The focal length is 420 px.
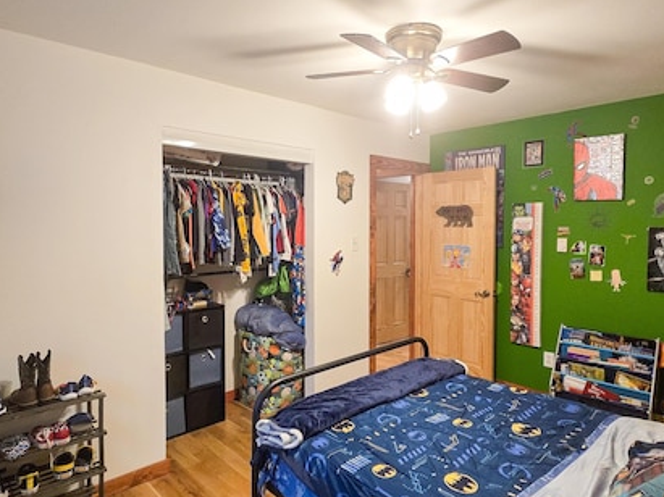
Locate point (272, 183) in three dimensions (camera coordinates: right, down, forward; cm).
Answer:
(-50, -55, 350)

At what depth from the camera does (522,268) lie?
372cm

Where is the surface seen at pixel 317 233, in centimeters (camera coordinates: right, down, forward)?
(-12, -13, 340)

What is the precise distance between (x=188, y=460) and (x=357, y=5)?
2.82 metres

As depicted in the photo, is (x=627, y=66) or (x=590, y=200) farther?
(x=590, y=200)

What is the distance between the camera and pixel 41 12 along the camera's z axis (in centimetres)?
182

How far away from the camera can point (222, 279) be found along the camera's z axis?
12.0 feet

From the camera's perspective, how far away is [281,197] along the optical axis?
3507 mm

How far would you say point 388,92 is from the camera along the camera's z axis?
6.61 ft

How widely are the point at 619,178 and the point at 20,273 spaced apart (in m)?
3.92

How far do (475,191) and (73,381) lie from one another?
3.31m

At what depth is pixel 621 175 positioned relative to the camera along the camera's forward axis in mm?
3179

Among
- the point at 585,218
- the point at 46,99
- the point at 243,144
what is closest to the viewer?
the point at 46,99

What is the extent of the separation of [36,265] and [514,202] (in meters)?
3.56

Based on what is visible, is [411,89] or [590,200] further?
[590,200]

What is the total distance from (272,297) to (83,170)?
1.93 metres

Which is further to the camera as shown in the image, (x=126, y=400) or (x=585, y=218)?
(x=585, y=218)

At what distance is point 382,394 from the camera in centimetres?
228

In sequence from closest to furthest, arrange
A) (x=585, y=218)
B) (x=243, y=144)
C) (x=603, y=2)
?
(x=603, y=2) < (x=243, y=144) < (x=585, y=218)

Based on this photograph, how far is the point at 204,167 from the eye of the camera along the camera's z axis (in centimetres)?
334

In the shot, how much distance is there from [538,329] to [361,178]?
201 cm

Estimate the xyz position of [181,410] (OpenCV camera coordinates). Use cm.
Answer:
(-111, 119, 314)

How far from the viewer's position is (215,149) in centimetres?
275
